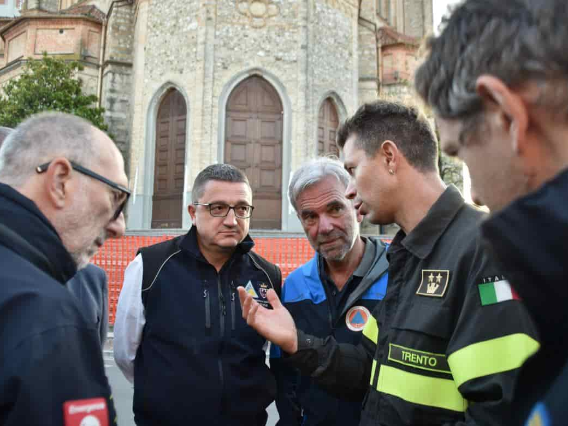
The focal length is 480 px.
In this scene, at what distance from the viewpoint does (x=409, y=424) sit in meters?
1.63

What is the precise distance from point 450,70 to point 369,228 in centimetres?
1771

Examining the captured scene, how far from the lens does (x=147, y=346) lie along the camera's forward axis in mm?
2704

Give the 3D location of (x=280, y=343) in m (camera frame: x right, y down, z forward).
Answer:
(-0.01, 0.61, 2.25)

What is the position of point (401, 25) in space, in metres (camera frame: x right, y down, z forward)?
(6.29, -10.02, 25.75)

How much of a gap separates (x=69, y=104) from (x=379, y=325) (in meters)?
17.1

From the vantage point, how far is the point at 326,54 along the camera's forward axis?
55.0 feet

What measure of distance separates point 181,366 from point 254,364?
1.36 ft

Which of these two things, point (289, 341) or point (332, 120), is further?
point (332, 120)

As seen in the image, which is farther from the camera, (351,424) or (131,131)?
(131,131)

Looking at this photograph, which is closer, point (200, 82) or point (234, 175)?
point (234, 175)

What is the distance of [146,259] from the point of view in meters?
2.85

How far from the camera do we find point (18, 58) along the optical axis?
19.7m

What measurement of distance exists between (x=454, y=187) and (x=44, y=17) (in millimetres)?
21798

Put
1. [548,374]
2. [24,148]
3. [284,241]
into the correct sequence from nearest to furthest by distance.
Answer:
1. [548,374]
2. [24,148]
3. [284,241]

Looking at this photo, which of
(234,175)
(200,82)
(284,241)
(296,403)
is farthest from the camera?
(200,82)

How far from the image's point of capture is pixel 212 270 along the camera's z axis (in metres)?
2.87

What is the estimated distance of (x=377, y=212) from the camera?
2.13 meters

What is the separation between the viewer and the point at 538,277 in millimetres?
824

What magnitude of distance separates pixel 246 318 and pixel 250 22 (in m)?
15.4

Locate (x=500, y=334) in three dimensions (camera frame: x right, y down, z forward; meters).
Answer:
(0.63, 0.35, 1.40)

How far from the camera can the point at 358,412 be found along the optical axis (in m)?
2.47

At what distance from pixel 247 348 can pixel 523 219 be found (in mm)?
2063
